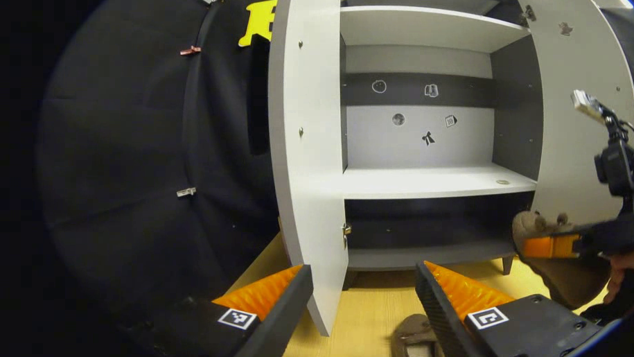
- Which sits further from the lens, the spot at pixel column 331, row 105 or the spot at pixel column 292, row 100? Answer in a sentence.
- From the camera's viewpoint, the farther of the spot at pixel column 292, row 100 and the spot at pixel column 331, row 105 is the spot at pixel column 331, row 105.
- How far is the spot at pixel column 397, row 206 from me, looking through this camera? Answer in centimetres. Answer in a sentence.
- The distance from the camera to the spot at pixel column 397, row 206 comes out to 67.2cm.
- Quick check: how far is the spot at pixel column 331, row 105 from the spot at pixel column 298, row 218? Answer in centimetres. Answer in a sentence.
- A straight line from the spot at pixel column 331, row 105 to the spot at pixel column 298, row 218 would be 21.7cm long.
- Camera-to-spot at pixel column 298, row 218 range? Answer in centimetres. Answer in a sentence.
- The spot at pixel column 298, row 218 appears at a camera distance of 20.3cm.
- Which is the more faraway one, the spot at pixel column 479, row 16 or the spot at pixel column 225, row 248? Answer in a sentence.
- Between the spot at pixel column 479, row 16 and the spot at pixel column 225, row 248, the greater distance from the camera belongs to the spot at pixel column 225, row 248.
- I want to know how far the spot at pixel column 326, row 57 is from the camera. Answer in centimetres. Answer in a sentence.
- Relative to the camera, the spot at pixel column 326, row 57 sits at a depth of 28.1cm.
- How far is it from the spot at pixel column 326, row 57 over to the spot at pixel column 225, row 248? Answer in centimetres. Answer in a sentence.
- As the crow flies, the spot at pixel column 326, row 57 to the spot at pixel column 225, row 248 is 105.1cm.
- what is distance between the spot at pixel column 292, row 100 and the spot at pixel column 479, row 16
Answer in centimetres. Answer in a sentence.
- From the spot at pixel column 292, row 100 to the spot at pixel column 479, row 16 it is 53.6cm.
